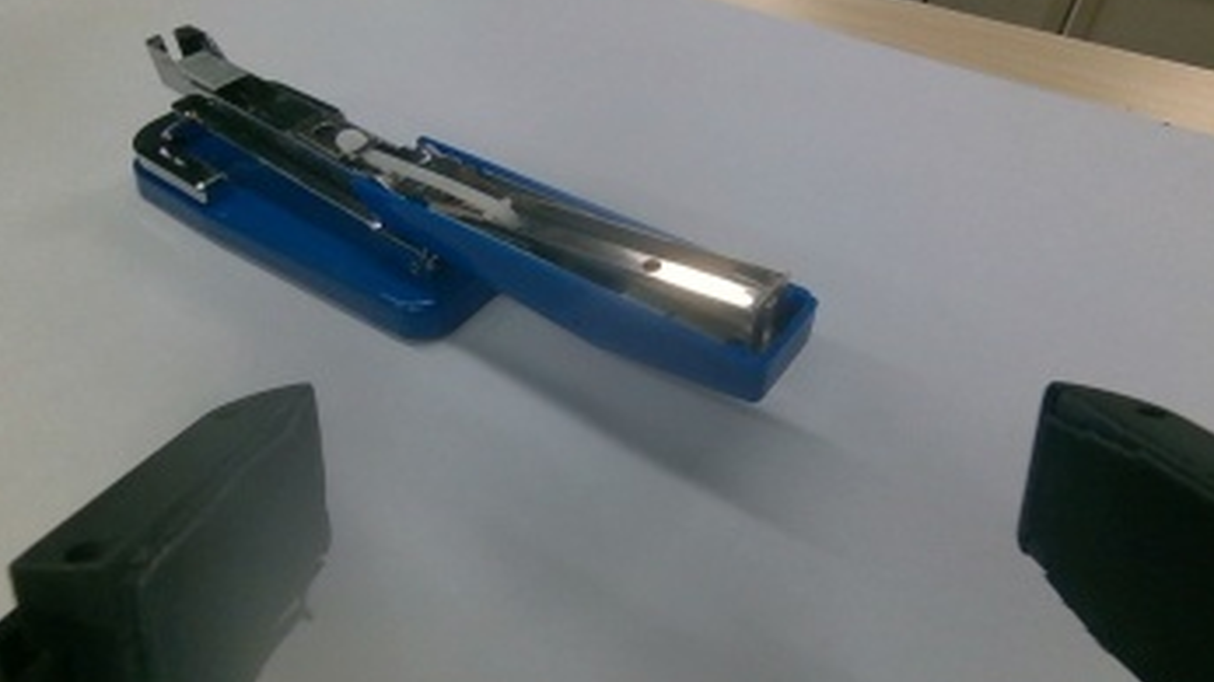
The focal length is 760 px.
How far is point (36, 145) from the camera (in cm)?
26.1
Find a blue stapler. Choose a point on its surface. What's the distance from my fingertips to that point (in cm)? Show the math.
Where the fingertips would meet: at (664, 407), depth ≈ 11.2 cm
Blue stapler: at (411, 232), depth ≈ 18.5 cm
Ahead = object depth − fingertip depth = 18.5 − 11.2 = 7.3 cm
Right of the fingertips ≈ -5.6 cm
Down from the fingertips ≈ -3.8 cm
Straight-line distance = √(ahead² + right² + down²) = √(7.3² + (-5.6)² + (-3.8)²) = 10.0 cm
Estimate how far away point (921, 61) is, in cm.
28.6
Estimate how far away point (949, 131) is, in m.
0.252
